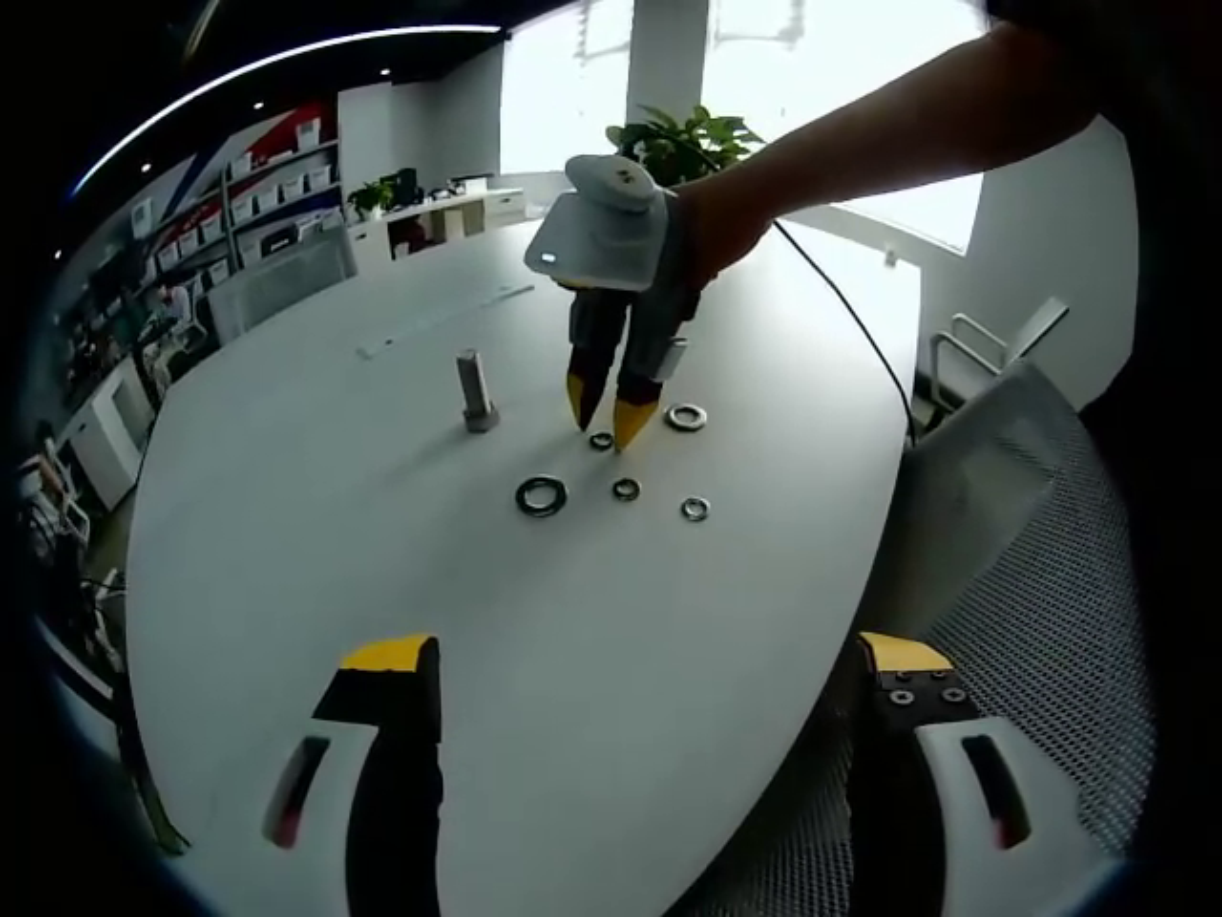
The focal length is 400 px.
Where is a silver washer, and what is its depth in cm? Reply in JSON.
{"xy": [694, 507], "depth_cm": 26.6}
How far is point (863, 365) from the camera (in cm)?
45.0
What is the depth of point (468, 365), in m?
0.28
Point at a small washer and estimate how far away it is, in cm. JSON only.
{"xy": [541, 482], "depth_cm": 27.5}
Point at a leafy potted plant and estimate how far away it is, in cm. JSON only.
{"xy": [663, 144], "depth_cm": 65.6}
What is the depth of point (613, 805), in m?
0.13
